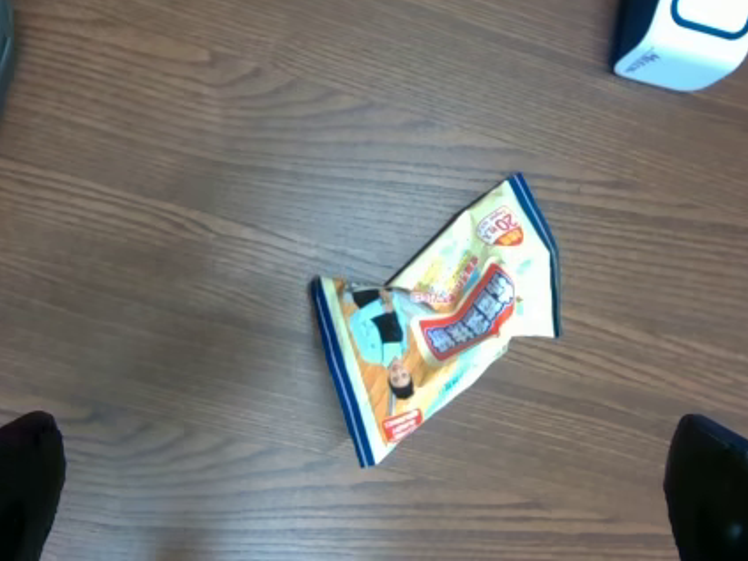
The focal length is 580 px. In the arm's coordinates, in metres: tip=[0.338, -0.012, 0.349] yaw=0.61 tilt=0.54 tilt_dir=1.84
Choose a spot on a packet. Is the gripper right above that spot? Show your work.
Packet: pixel (418, 331)
Spot straight below the gripper: (264, 310)
Offset right in the image: about 0.109 m
Offset up in the image: about -0.013 m
Image right, in the arm's axes = (cos(yaw), sin(yaw)) = (cos(0.61), sin(0.61)) = (0.820, 0.573)
Image up, in the arm's axes = (-sin(yaw), cos(yaw)) = (-0.573, 0.820)
Move = offset right * image right + offset up * image up = 0.109 * (0.820, 0.573) + (-0.013) * (-0.573, 0.820) = (0.097, 0.052) m
Target = tip + move = (0.338, -0.012) + (0.097, 0.052) = (0.435, 0.040) m
Length of the move = sqrt(0.097^2 + 0.052^2) = 0.110 m
Lined up (within 0.02 m)? 0.110 >= 0.02, so no
